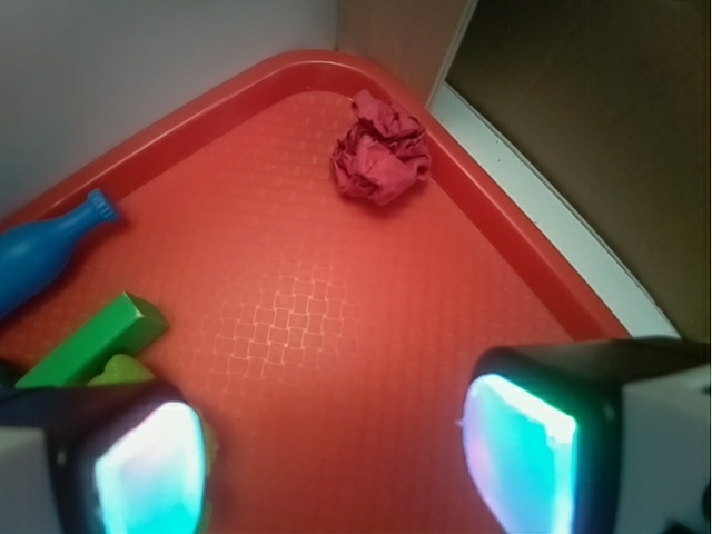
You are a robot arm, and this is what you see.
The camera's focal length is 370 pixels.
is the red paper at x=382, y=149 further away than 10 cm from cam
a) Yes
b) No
a
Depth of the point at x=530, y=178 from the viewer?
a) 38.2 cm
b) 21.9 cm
b
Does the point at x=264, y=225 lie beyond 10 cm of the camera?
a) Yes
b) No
a
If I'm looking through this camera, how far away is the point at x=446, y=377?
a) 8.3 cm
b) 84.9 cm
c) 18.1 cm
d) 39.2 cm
c
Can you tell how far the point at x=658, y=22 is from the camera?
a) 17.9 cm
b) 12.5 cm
b
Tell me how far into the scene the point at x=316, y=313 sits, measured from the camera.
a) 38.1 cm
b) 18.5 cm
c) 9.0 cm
b
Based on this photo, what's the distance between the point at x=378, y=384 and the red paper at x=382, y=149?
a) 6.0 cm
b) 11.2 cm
b
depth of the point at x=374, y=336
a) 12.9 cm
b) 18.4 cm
b
